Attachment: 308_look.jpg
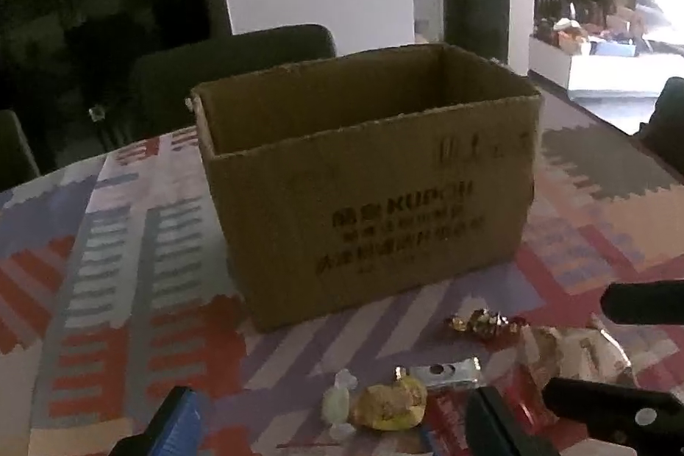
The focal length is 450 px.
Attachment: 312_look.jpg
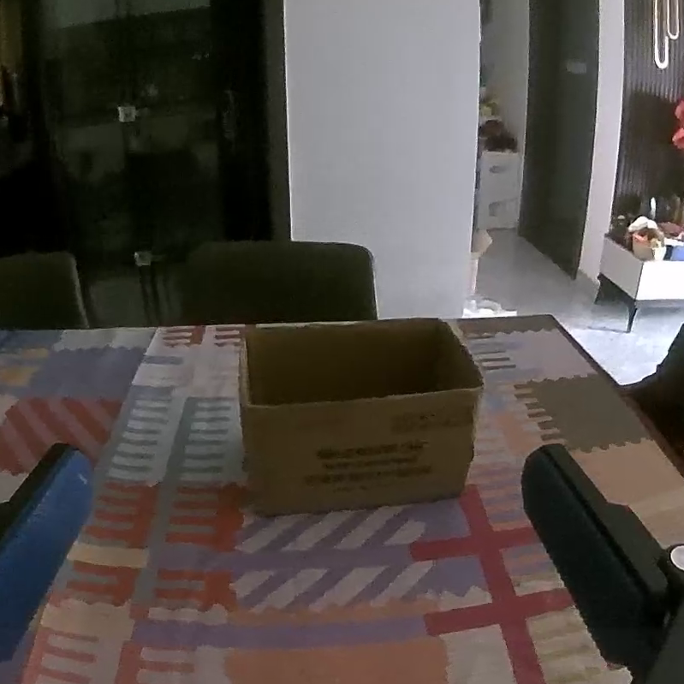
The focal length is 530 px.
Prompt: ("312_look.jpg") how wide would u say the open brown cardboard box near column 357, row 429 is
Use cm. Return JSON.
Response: {"value_cm": 22.3}

